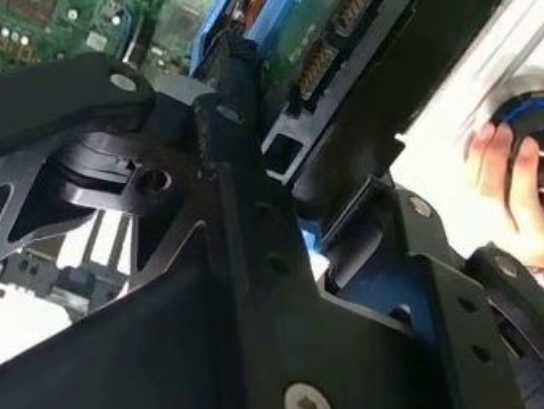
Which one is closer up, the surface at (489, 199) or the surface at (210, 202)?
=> surface at (210, 202)
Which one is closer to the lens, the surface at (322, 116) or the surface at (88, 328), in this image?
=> surface at (88, 328)
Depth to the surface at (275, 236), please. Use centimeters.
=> 8.7
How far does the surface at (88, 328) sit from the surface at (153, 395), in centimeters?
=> 1.1
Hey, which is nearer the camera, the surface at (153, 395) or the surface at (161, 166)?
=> surface at (153, 395)
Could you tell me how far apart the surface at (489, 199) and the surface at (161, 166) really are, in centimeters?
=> 42.2
